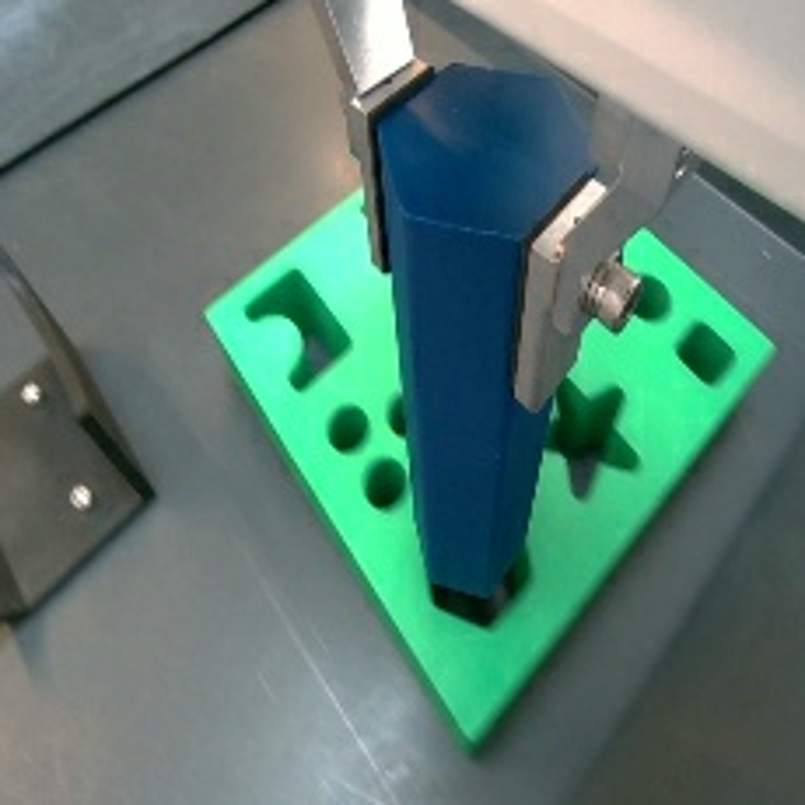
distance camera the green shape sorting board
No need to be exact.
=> 0.36 m
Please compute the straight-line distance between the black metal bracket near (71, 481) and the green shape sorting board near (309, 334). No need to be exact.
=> 0.16 m
